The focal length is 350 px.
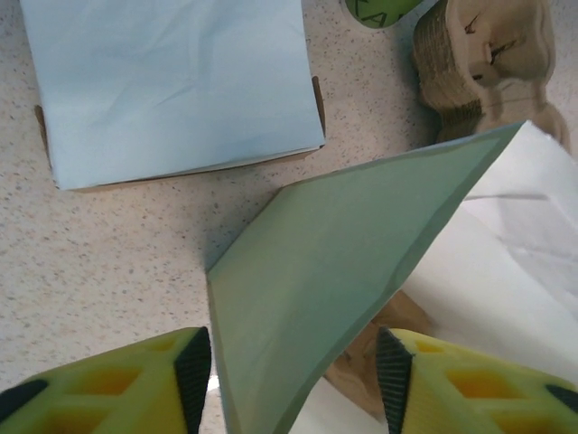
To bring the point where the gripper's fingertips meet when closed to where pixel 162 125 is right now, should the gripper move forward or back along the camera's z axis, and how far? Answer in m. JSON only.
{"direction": "forward", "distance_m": 0.167}

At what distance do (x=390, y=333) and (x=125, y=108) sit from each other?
247 mm

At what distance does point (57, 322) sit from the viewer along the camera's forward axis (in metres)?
0.297

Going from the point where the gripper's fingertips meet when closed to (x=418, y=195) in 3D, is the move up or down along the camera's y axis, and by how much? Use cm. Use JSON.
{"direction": "up", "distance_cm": 4.0}

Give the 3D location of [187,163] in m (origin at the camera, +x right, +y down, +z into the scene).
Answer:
(-0.077, -0.040, 0.265)

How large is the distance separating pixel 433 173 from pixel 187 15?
244mm

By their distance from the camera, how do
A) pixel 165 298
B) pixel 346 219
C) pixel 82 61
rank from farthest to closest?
pixel 165 298 → pixel 82 61 → pixel 346 219

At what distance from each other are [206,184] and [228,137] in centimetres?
6.9

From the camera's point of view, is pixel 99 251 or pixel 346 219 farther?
pixel 99 251

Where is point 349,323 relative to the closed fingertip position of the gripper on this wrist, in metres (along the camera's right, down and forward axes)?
(0.013, -0.010, -0.013)

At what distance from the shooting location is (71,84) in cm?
24.6

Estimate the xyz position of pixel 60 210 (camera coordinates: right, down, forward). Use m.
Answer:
(-0.195, -0.005, 0.297)

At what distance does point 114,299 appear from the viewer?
0.308m

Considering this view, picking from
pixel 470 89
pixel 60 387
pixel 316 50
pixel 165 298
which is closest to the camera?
pixel 60 387

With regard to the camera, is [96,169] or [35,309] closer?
[96,169]

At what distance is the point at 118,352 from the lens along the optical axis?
74 millimetres

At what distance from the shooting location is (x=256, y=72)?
10.91 inches

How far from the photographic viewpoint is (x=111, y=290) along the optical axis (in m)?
0.307

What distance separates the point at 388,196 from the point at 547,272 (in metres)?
0.087

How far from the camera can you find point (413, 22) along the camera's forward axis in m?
0.378

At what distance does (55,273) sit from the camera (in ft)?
0.972

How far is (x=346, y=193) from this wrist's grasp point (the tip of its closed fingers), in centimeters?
8.1

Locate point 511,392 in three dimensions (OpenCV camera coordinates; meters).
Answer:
(0.039, 0.031, 0.060)

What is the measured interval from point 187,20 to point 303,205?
177 mm

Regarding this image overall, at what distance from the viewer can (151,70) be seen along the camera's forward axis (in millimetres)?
259

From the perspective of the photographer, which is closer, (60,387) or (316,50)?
(60,387)

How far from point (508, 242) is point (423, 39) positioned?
0.799 feet
